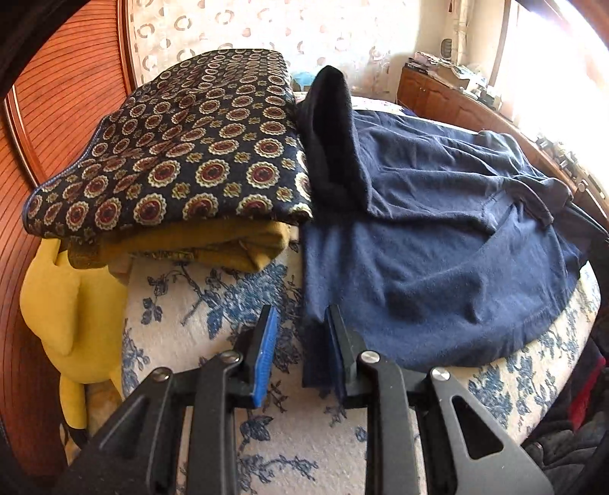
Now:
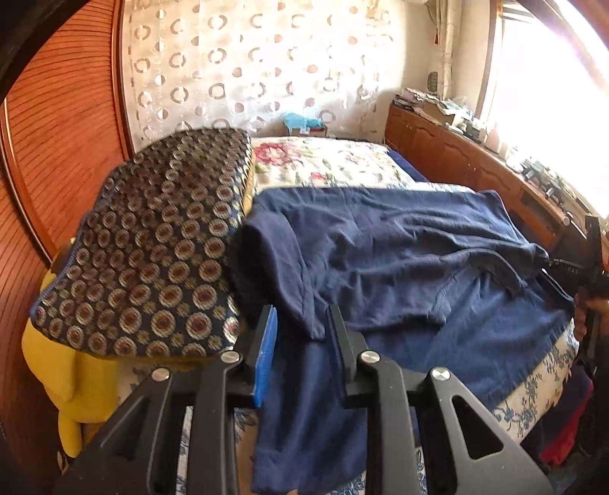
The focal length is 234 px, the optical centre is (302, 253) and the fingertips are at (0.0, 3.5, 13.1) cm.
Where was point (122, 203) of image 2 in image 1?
[153, 98]
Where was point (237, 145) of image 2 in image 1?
[276, 60]
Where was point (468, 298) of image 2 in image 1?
[508, 219]
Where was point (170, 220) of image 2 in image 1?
[216, 98]
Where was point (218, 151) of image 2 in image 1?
[258, 61]
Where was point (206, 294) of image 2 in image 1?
[270, 145]
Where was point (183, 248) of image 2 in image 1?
[237, 114]
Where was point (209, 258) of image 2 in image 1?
[270, 119]
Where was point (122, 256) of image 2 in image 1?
[153, 136]
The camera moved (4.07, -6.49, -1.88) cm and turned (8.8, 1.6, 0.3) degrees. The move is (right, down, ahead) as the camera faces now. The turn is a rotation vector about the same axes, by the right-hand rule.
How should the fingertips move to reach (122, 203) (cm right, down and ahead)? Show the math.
Same point in image 1: (153, 98)
Lens distortion: too large to triangulate
Depth by eye ≈ 17.4 cm
Right of the camera ≈ -17.6 cm
Down from the camera ≈ -4.8 cm
Offset = (right, down, depth) − fingertips = (-17.6, -4.8, 17.4) − (0.0, 3.5, 13.1) = (-17.6, -8.3, 4.3) cm
If I closed now, would that point be between the fingertips? no
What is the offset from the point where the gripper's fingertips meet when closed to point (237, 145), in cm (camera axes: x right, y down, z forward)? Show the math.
Same point in image 1: (276, 60)
Lens distortion: large, but it has little effect on this depth
Corrected for the turn = (276, 60) rotated by (-8.8, -1.6, -0.3) degrees = (272, 114)
Parallax in x = 272 − 237 = 35 px
Pixels from centre = 272 − 302 = -30 px
Depth = (focal length × move right − pixels from centre × move ahead) / parallax = (234 × 4.07 − (-30) × (-1.88)) / 35 = (952.38 − 56.4) / 35 = 895.98 / 35 = 25.6 cm
Right of the camera ≈ -8.0 cm
Down from the camera ≈ -13.1 cm
Offset = (right, down, depth) − fingertips = (-8.0, -13.1, 25.6) − (0.0, 3.5, 13.1) = (-8.0, -16.6, 12.5) cm
If I closed now, would that point be between the fingertips? no
